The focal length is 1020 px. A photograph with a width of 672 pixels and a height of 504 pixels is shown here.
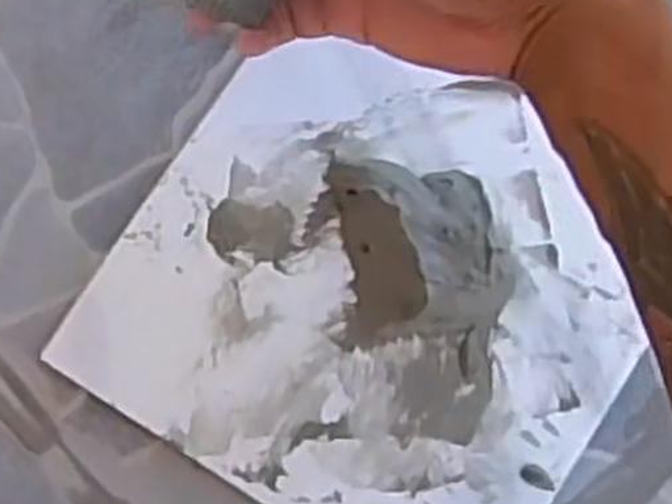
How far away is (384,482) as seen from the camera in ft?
1.70

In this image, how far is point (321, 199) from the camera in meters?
0.51

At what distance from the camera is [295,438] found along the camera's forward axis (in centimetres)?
50.6

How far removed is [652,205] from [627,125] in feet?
0.08

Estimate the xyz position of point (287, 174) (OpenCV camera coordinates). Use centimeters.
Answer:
(-2.5, -3.8, 49.8)

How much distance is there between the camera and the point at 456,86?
0.52 m

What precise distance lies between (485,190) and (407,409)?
0.12 metres

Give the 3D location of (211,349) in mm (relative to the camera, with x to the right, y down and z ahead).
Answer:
(-61, 46, 491)

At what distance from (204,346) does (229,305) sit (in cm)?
2.3

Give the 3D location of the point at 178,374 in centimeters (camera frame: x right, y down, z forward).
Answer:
(-7.6, 5.8, 48.6)

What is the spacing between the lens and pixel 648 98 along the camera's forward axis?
33.5cm

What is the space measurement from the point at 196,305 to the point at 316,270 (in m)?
0.06

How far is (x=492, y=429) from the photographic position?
536mm

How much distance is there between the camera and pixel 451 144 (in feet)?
1.72

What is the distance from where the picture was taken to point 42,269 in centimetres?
47.1

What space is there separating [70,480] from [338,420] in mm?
132

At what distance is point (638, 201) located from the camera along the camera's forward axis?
0.34 meters
